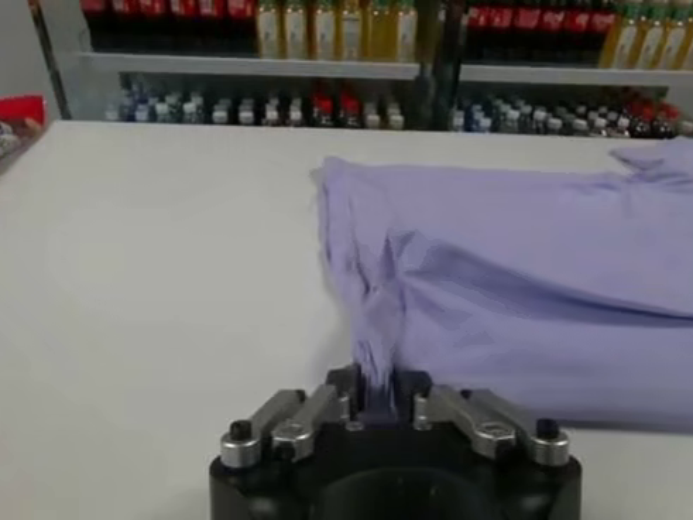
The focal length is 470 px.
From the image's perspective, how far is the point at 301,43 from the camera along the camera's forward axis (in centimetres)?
121.8

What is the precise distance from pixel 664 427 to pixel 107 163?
47.9cm

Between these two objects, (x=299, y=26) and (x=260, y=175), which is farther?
(x=299, y=26)

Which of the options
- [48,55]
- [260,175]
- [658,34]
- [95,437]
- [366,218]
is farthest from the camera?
[658,34]

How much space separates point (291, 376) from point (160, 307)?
99mm

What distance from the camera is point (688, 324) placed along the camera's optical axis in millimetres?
274

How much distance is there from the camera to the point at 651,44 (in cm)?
128.7

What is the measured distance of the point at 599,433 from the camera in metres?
0.23

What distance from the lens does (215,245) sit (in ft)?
1.12

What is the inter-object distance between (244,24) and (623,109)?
117.5cm

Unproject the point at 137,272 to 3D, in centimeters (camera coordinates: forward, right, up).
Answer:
(31.2, -14.0, -0.8)

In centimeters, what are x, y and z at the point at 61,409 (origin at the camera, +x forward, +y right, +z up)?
(22.1, -13.6, -7.1)

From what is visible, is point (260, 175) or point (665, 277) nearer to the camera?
point (665, 277)

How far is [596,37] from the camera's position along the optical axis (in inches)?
50.44

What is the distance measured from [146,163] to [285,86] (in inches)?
44.43

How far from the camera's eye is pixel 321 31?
1211 millimetres

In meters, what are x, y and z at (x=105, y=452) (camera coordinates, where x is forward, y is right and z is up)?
(0.204, -0.107, -0.085)

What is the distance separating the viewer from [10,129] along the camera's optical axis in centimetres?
46.0

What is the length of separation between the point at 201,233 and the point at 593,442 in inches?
11.28

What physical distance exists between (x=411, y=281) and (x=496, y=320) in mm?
58

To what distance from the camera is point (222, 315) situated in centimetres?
28.1

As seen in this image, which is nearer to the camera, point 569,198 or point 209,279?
point 209,279

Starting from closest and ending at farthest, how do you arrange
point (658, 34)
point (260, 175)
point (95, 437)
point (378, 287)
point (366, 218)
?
1. point (95, 437)
2. point (378, 287)
3. point (366, 218)
4. point (260, 175)
5. point (658, 34)
